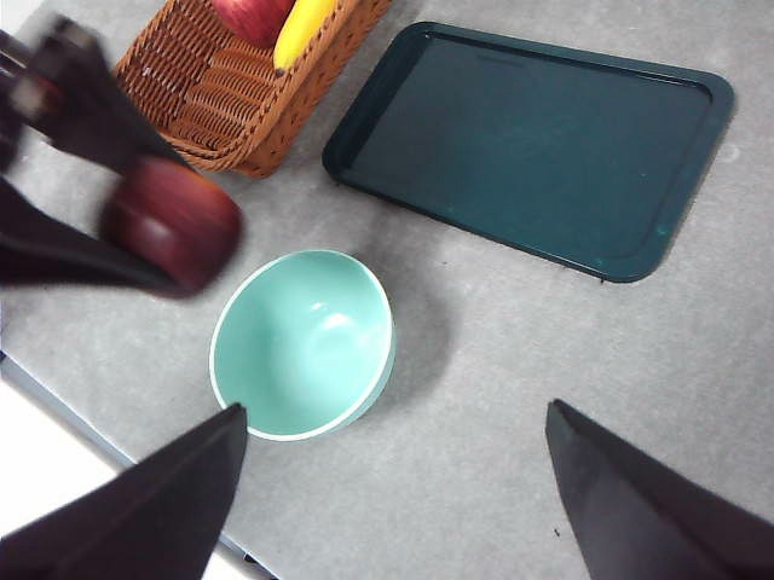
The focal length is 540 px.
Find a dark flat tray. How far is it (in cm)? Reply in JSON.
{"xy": [533, 146], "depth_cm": 39.2}
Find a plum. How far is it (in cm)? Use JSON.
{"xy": [177, 230], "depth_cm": 20.5}
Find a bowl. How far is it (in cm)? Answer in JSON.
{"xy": [304, 342], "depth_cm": 37.7}
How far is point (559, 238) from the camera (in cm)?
35.8
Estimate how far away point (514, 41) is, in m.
0.43
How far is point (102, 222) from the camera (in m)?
0.21
